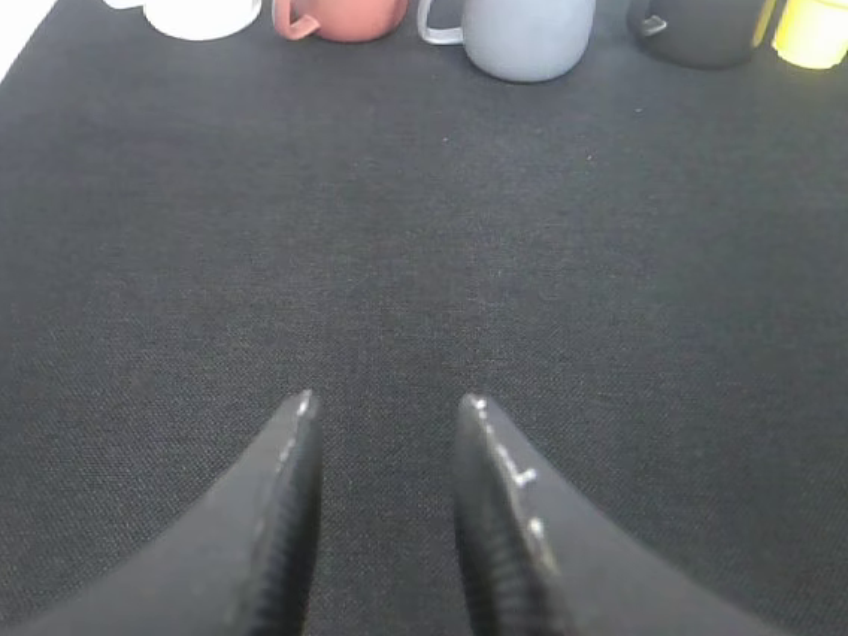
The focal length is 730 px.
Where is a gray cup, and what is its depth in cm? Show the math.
Location: (527, 23)
Endpoints: (418, 9), (592, 25)
Apparent size = √((592 - 418)² + (25 - 9)²) = 175 px
Physical size ≈ 12.0 cm
Depth = focal length × physical size / apparent size = 730 × 12.0 / 175 = 50.1 cm
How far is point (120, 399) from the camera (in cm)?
33.6
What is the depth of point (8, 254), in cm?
39.8
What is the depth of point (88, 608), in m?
0.07
